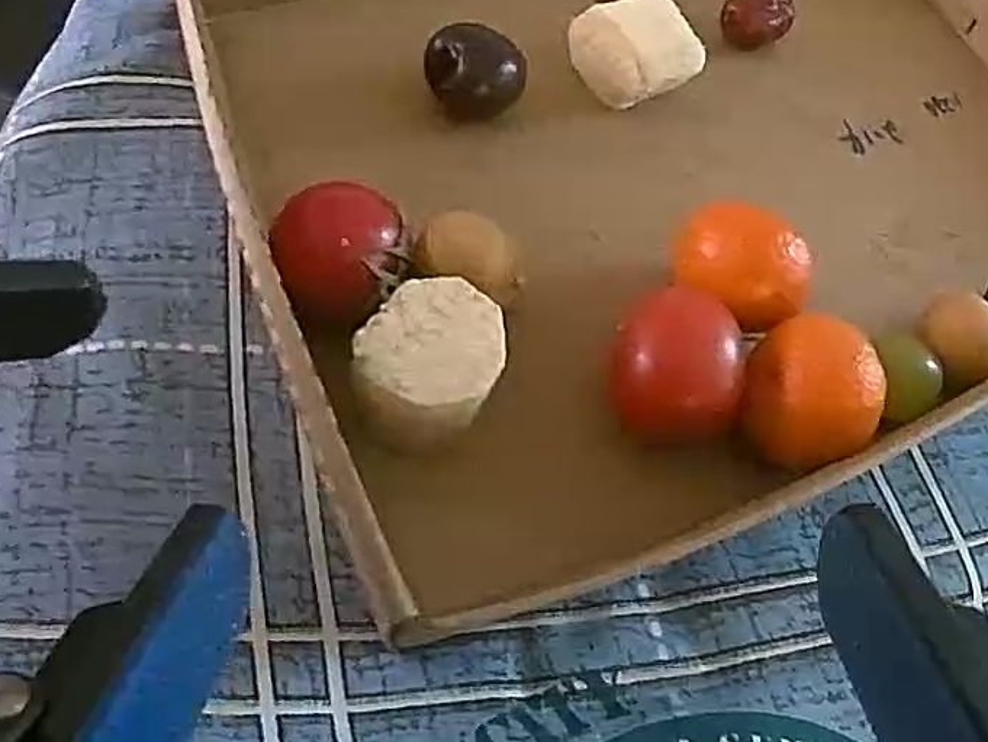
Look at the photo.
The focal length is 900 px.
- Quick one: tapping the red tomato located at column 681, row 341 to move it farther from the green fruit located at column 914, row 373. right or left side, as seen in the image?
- Right
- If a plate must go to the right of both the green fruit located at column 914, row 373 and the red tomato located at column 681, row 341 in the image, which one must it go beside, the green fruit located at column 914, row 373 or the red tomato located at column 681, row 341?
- The green fruit
